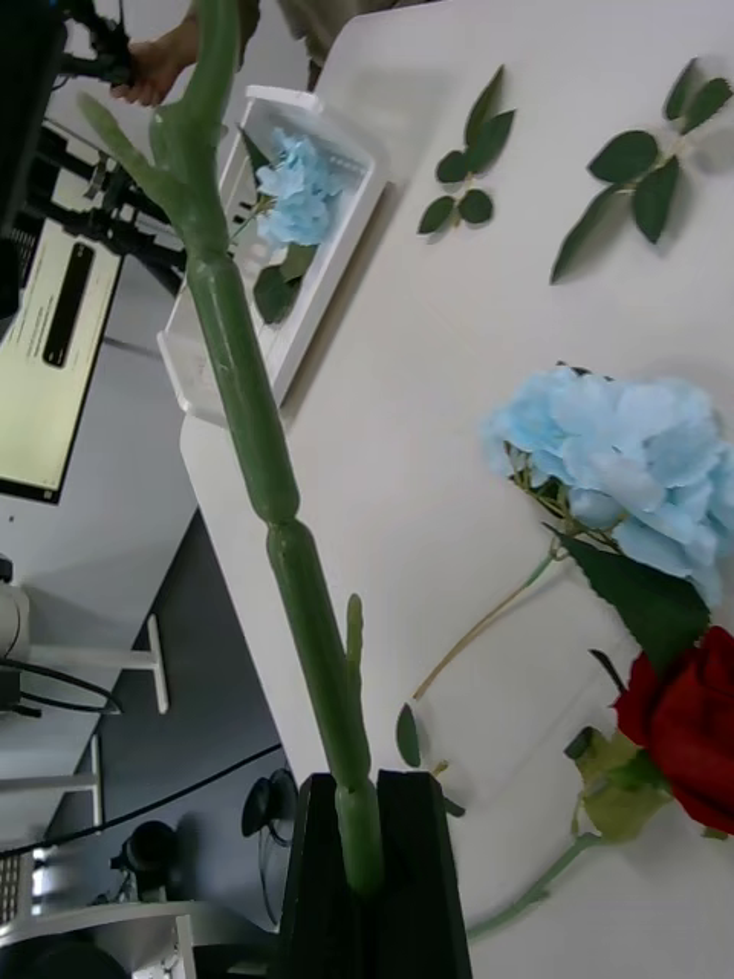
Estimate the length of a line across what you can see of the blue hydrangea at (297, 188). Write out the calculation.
Physical size ≈ 12.3 cm
Edges: (280, 245), (311, 143)
Apparent size = √((311 - 280)² + (245 - 143)²) = 107 px
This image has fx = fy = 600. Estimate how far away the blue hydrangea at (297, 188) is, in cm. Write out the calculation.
Distance from the camera = focal length · physical size / apparent size = 600 · 12.3 / 107 = 69.0 cm
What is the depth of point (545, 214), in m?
0.47
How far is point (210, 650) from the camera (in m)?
2.65
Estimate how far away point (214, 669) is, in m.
2.57
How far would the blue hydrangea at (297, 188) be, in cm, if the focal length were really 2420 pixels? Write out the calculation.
Distance from the camera = focal length · physical size / apparent size = 2420 · 12.3 / 107 = 278.2 cm
